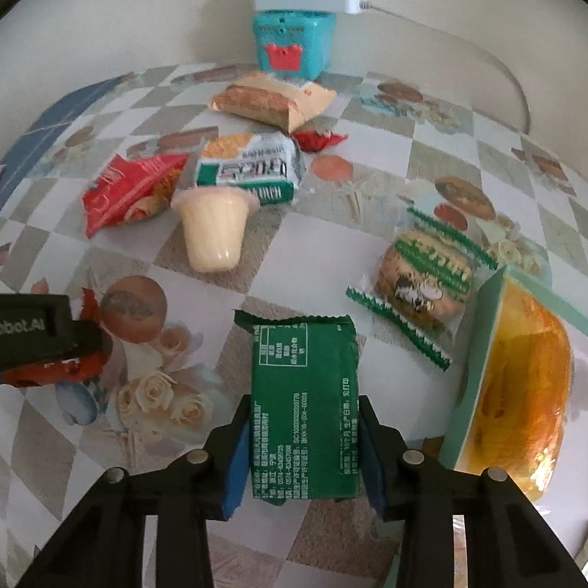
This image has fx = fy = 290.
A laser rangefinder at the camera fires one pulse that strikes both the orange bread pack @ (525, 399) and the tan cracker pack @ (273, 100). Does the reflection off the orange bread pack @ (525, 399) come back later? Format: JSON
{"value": "no"}
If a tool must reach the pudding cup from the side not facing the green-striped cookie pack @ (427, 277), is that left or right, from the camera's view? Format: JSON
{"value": "left"}
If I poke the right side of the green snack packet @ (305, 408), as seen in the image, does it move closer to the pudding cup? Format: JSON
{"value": "yes"}
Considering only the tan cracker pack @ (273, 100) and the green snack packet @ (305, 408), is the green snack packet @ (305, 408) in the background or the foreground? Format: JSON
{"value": "the foreground"}
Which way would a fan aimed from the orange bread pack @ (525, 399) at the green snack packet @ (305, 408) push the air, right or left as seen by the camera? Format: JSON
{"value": "left"}
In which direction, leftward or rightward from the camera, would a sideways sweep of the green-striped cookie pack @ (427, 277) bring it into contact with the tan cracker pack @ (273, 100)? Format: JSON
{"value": "leftward"}
